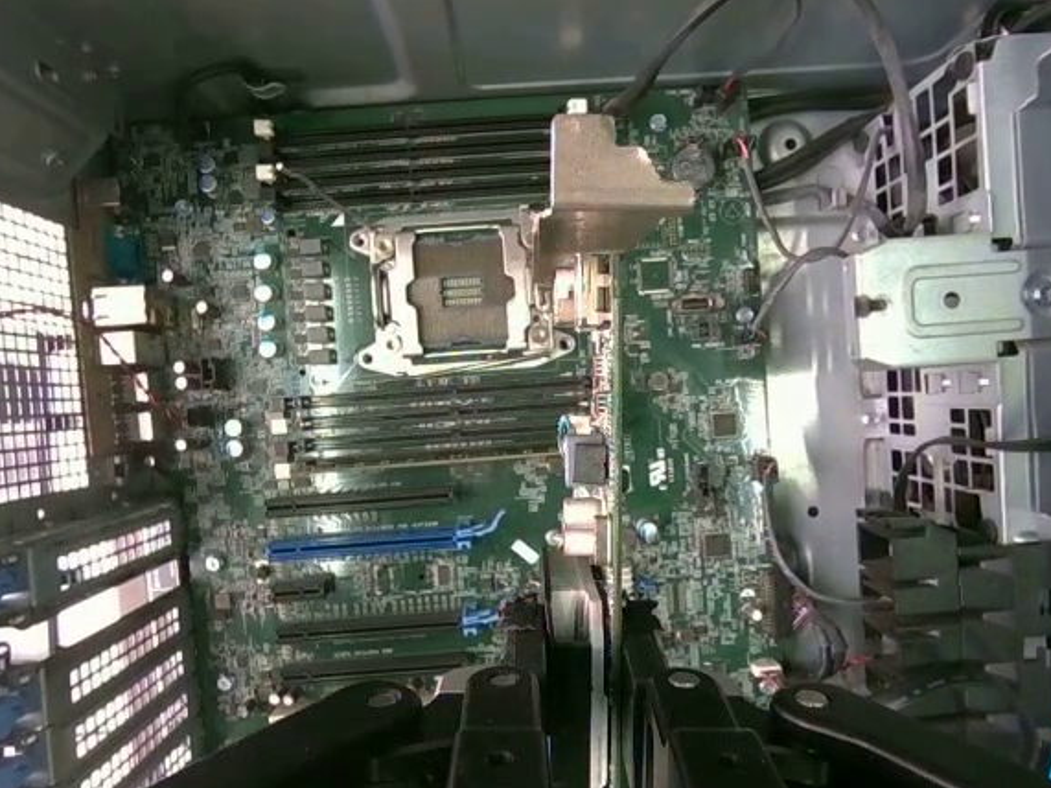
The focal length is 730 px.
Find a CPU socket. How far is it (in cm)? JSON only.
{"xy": [457, 306], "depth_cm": 34.3}
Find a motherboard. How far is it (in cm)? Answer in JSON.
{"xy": [400, 435], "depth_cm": 34.6}
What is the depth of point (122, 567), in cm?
29.3
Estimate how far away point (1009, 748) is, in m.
0.275
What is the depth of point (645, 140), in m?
0.346
